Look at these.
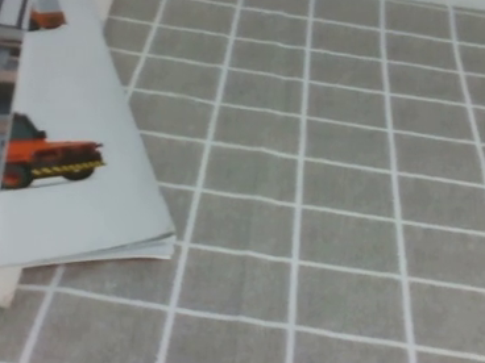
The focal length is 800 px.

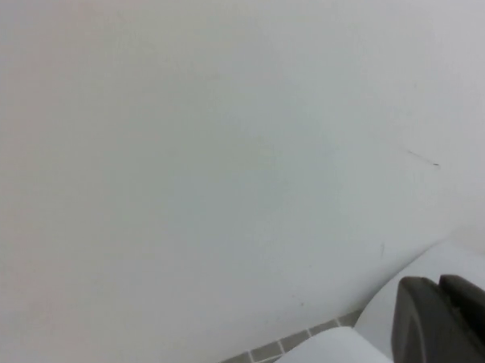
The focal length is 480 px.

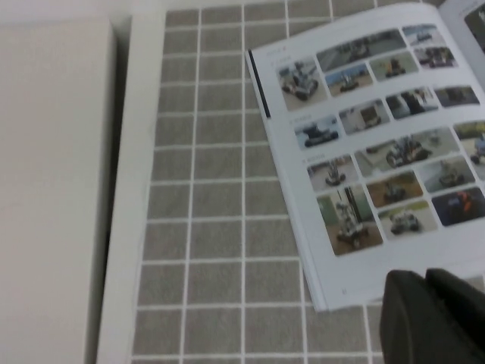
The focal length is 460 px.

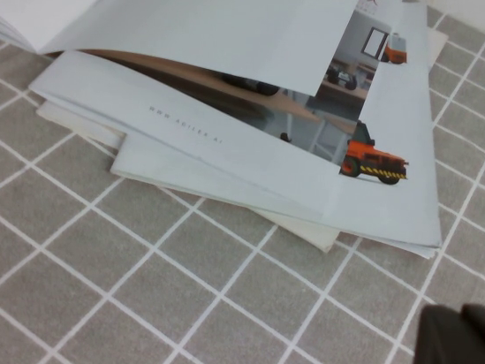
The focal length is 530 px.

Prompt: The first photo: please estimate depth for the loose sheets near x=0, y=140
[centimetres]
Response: I'd estimate 37 centimeters.

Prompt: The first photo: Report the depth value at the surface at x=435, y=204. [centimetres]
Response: Approximately 40 centimeters.

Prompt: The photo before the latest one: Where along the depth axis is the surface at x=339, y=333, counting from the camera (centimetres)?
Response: Looks like 36 centimeters.

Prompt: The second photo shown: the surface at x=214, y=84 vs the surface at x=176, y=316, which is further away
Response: The surface at x=176, y=316 is further.

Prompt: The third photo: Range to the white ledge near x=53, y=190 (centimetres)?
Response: Depth: 44 centimeters.

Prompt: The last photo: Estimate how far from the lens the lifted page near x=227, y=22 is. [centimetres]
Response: It's roughly 38 centimeters from the lens.

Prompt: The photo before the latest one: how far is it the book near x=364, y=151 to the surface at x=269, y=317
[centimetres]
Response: It comes to 17 centimeters.

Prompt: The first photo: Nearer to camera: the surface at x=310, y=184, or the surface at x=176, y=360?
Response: The surface at x=176, y=360 sits closer.

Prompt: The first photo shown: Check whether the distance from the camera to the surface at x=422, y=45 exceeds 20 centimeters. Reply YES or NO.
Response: YES

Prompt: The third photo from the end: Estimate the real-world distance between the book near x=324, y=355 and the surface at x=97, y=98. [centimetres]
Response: ~46 centimeters

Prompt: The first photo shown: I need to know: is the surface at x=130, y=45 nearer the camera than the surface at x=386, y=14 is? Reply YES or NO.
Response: YES

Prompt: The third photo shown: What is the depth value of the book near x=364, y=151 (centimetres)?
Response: The book near x=364, y=151 sits about 42 centimeters away.

